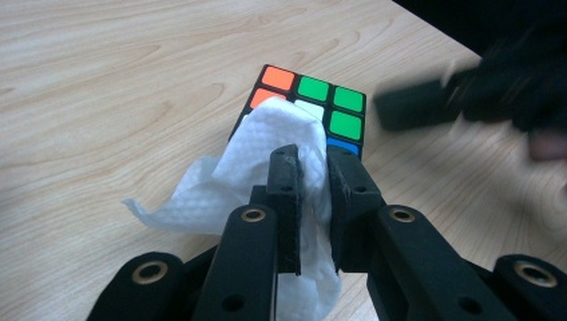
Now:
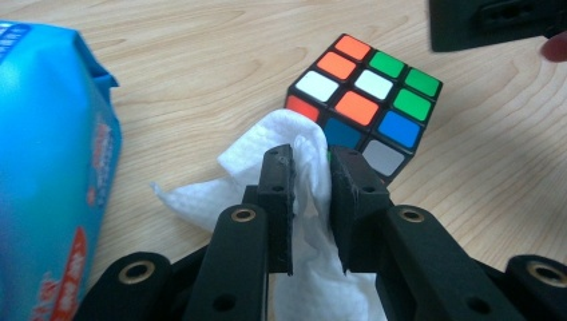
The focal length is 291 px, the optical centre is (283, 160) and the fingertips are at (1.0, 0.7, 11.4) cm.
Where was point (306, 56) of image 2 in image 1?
[223, 93]
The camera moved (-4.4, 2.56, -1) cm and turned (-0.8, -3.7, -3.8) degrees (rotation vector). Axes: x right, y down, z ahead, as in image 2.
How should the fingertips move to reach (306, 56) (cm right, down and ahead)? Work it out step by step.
Same point in image 1: (223, 93)
Lens distortion: small
Corrected for the turn = (223, 93) rotated by (0.8, 3.7, 3.8) degrees = (247, 86)
Parallax in x = 247 − 306 = -59 px
Pixels from centre = 247 − 283 = -36 px
Depth = (focal length × move right − pixels from centre × move ahead) / parallax = (291 × (-4.4) − (-36) × (-1)) / (-59) = (-1280.4 − 36) / (-59) = -1316.4 / (-59) = 22.3 cm
Right of the camera = (x − centre x) × depth / focal length = (306 − 283) × 22.3 / 291 = 1.8 cm
Down from the camera = (y − centre y) × depth / focal length = (56 − 160) × 22.3 / 291 = -8.0 cm
From the fingertips = (right, down, depth) − fingertips = (1.8, -8.0, 22.3) − (1.0, 0.7, 11.4) = (0.8, -8.7, 10.9) cm
Between the fingers? no
